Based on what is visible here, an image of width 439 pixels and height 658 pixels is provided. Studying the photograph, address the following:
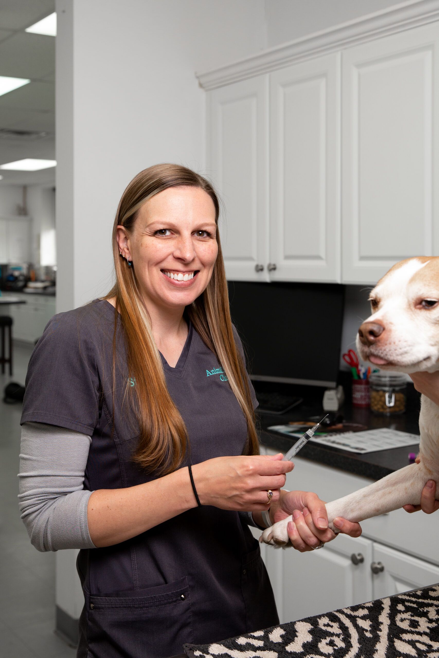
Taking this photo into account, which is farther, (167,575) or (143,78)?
(143,78)

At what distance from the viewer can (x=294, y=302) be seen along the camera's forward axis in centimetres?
275

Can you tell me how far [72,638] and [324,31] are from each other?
2.60 meters

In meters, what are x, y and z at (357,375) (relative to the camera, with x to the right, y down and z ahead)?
(0.58, 0.20, 2.62)

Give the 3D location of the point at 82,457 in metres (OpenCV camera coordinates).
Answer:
(-0.24, 0.22, 1.08)

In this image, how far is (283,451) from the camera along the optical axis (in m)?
2.17

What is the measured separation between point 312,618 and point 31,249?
12.4 m

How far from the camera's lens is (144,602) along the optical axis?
1102 millimetres

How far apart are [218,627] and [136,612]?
0.57ft

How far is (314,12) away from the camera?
2.83 metres

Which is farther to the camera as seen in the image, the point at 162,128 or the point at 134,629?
the point at 162,128

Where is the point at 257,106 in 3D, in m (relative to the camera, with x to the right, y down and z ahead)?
(0.16, -0.95, 2.64)

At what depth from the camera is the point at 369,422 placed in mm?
2375

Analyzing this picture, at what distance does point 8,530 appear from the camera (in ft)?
11.7

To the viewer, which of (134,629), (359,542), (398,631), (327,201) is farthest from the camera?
(327,201)

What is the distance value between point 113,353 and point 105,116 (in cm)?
166

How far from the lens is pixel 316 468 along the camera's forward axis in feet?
6.84

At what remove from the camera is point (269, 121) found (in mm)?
2592

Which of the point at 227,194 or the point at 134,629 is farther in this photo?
the point at 227,194

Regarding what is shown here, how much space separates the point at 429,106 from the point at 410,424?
1125mm

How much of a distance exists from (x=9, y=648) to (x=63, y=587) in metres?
0.29

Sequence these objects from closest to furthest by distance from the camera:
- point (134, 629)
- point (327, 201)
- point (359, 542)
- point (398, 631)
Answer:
1. point (398, 631)
2. point (134, 629)
3. point (359, 542)
4. point (327, 201)

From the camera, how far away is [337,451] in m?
1.98
